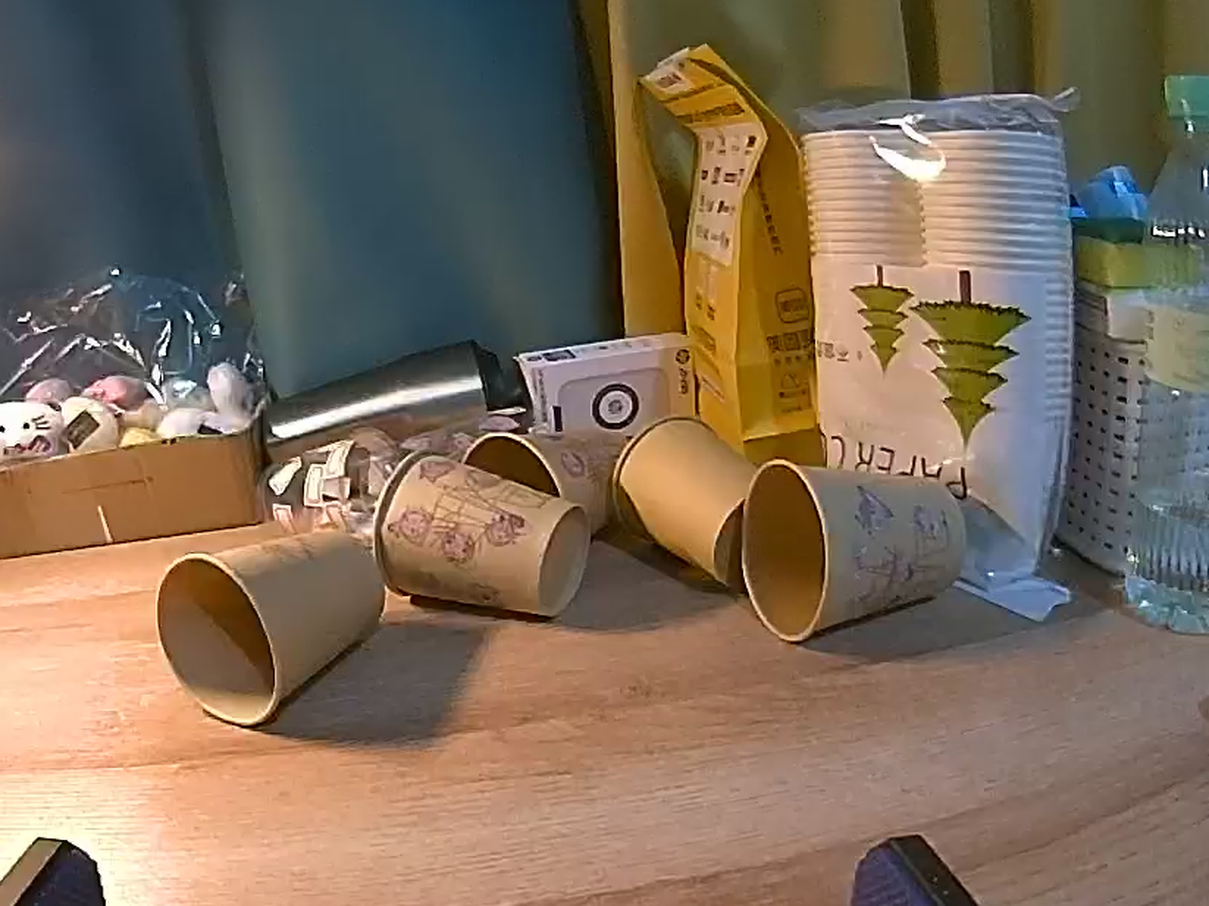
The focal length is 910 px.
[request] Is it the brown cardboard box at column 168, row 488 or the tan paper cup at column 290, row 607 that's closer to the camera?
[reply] the tan paper cup
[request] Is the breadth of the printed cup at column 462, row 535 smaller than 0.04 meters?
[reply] no
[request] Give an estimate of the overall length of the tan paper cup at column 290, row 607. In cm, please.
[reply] approx. 9.8 centimeters
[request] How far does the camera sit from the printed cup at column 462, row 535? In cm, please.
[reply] approx. 40.8 centimeters
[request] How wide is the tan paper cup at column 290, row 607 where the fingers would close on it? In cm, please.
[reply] approx. 6.3 centimeters
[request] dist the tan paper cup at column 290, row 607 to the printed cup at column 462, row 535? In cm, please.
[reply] approx. 9.0 centimeters
